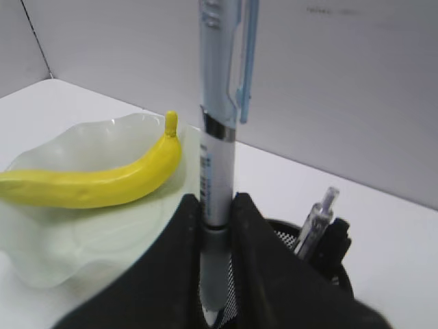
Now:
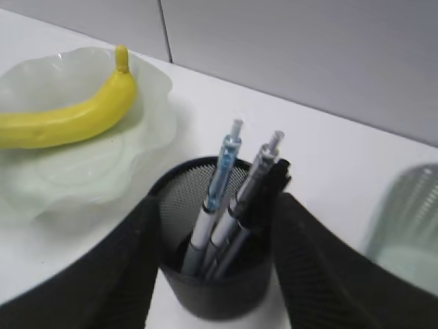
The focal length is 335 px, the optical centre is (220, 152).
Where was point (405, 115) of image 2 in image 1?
out of view
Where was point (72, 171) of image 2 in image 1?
[108, 234]
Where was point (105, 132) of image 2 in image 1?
[146, 196]
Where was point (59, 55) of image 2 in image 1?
[113, 120]
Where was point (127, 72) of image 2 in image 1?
[174, 137]
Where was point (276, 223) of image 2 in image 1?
on the gripper
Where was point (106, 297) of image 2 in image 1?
on the gripper
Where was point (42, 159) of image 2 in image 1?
[81, 220]
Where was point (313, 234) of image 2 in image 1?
on the gripper
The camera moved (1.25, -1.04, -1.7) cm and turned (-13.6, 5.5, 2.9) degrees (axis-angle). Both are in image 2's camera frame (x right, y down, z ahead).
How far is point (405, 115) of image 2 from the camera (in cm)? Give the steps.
Same point in image 1: out of view, so can't triangulate
Estimated depth ≈ 32.6 cm
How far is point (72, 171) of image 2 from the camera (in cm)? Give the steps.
Same point in image 1: (108, 234)
Lens distortion: small
With the camera's turn undone = (108, 234) rotated by (13.6, -5.5, -2.9) degrees = (77, 161)
Disparity in y = 161 − 171 = -10 px
Pixels from centre = 161 − 152 = 9 px
Depth = (focal length × move down − pixels from centre × move ahead) / disparity = (335 × (-1.04) − 9 × (-1.7)) / (-10) = (-348.4 − (-15.3)) / (-10) = -333.1 / (-10) = 33.3 cm
